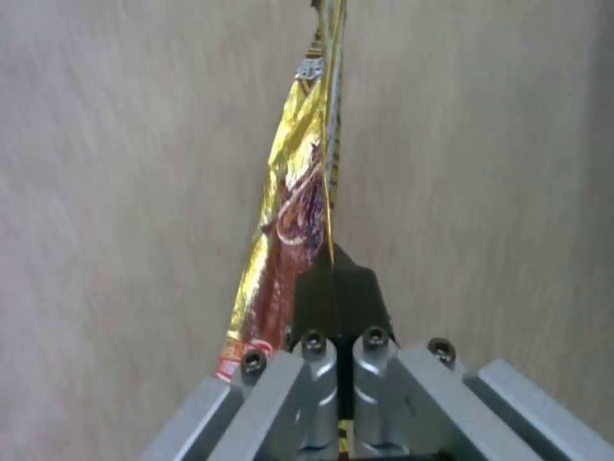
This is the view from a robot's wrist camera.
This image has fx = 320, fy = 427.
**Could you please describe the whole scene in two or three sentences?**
A robot gripper with grey metal linkages and black fingertips reaches in from the bottom of the picture, holding a shiny gold wrapper with brown and red printing. Behind it is a plain, greyish-beige surface that looks slightly blurry.

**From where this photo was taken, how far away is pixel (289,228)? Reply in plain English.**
Close to 6.1 in.

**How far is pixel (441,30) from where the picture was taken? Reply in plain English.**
9.6 in from the camera.

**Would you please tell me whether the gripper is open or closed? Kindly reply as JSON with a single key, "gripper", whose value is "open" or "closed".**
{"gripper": "closed"}

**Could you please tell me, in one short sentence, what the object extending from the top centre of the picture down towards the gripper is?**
It is a shiny gold wrapper with brown and red printing.

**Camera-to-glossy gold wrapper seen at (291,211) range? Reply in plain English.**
About 6.1 in from the camera.

